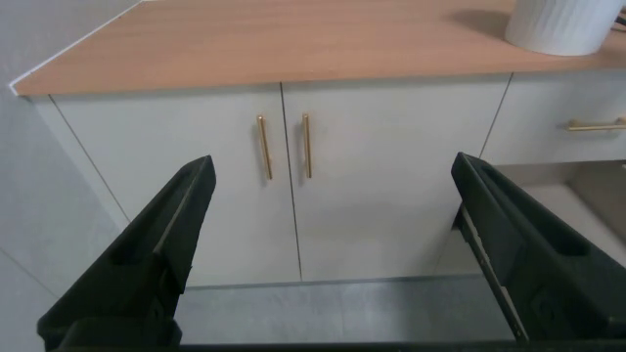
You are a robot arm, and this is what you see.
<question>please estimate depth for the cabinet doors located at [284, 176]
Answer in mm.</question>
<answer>about 687 mm</answer>
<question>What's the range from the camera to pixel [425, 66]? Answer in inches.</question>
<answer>about 20.5 in</answer>
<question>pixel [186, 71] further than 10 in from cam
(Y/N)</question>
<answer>Y</answer>
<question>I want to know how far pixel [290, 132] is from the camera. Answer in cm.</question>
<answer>about 61.0 cm</answer>
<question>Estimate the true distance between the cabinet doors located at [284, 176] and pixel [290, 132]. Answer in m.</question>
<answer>about 0.116 m</answer>
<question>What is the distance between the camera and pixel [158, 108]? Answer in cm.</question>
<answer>about 55.4 cm</answer>
